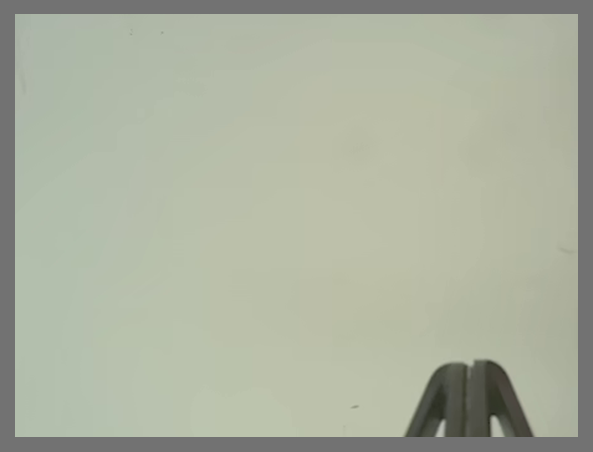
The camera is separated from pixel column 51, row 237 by 54.9 centimeters.
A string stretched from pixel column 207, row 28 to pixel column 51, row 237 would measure 20.0 centimeters.
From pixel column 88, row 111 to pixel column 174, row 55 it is 7.7 centimeters.
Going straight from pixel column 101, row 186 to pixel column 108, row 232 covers 3.4 centimeters.
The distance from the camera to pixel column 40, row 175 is 54.3 centimeters.
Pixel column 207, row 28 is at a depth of 49.6 centimeters.
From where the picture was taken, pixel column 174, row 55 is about 50.4 centimeters away.
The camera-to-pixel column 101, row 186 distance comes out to 53.3 centimeters.
